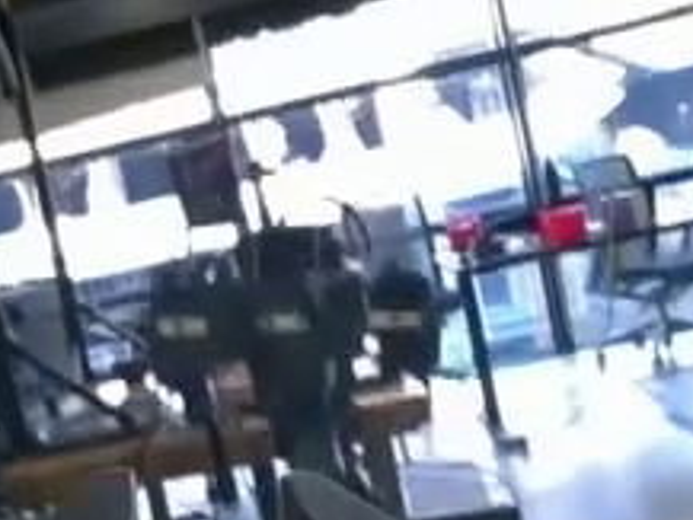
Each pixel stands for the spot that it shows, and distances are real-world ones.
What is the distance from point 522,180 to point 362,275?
4.107 meters

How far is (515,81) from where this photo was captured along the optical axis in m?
4.721

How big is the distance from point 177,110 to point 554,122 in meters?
1.611

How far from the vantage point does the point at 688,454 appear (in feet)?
12.262

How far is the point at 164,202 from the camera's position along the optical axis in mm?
4622

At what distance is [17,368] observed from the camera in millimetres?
2524

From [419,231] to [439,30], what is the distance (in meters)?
0.862

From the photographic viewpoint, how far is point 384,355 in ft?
2.299

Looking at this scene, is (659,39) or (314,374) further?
(659,39)

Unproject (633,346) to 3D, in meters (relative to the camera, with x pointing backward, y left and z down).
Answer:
(-4.685, -1.173, 0.372)

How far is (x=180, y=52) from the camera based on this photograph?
4659 mm

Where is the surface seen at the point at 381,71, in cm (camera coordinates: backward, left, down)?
(-470.7, -12.6, -81.0)

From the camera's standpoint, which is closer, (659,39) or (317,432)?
(317,432)

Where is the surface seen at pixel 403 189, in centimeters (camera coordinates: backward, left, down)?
(-472.0, -22.5, -30.0)

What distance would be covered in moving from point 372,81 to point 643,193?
3.969 ft

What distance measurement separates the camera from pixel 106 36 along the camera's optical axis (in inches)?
182.56

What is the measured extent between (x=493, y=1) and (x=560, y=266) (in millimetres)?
1163

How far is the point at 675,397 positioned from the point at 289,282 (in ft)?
13.555

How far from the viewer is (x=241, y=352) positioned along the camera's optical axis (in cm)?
66.9

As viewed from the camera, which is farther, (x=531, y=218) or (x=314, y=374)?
(x=531, y=218)

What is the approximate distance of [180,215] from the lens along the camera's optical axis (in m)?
4.630
